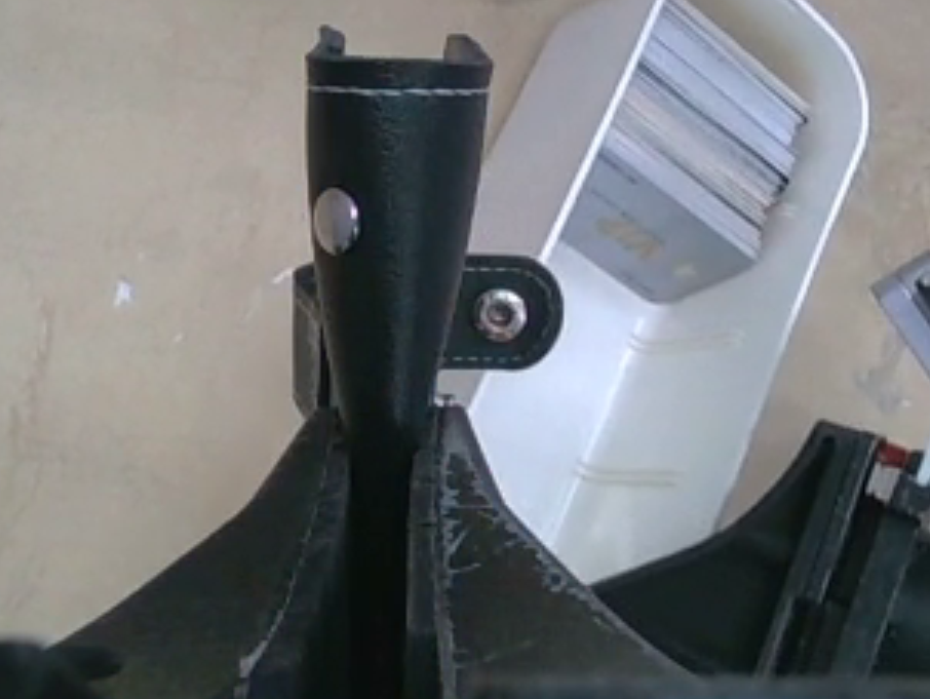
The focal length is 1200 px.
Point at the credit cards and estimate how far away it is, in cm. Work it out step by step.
Pixel: (715, 140)
Opposite edges: (638, 292), (744, 53)
Apparent size = sqrt((744 - 638)^2 + (292 - 53)^2) = 261 px
Actual size ≈ 9.9 cm
Distance = focal length * actual size / apparent size = 1200 * 9.9 / 261 = 45.5 cm
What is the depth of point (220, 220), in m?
0.396
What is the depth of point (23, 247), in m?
0.364
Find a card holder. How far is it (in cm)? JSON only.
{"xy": [392, 207], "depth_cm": 11.8}
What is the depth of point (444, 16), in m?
0.450
